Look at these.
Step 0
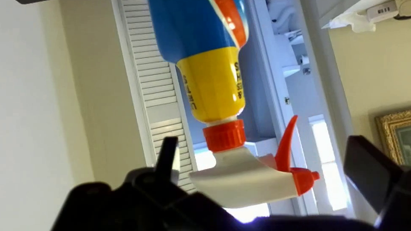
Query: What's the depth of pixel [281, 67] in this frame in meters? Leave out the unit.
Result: 2.336
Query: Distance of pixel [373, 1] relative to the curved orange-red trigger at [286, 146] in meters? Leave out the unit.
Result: 0.963
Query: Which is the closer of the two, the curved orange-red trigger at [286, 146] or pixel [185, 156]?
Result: curved orange-red trigger at [286, 146]
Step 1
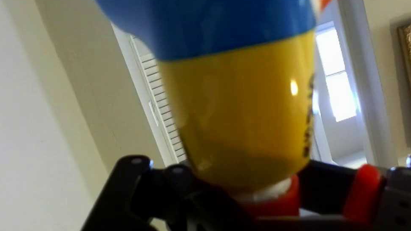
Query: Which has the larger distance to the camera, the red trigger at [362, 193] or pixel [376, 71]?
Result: pixel [376, 71]
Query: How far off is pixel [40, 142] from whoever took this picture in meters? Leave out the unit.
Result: 0.819
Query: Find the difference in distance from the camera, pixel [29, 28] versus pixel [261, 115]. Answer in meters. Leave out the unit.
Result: 0.868
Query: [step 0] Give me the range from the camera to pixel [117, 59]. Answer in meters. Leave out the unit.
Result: 1.326
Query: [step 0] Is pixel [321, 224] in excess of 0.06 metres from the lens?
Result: Yes.
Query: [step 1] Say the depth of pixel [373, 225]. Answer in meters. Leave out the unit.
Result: 0.084
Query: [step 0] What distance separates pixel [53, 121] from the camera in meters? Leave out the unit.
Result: 1.013
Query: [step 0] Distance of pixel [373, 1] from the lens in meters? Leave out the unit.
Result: 0.993
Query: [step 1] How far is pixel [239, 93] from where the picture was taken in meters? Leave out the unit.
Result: 0.086
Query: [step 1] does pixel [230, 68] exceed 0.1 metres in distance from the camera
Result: No.
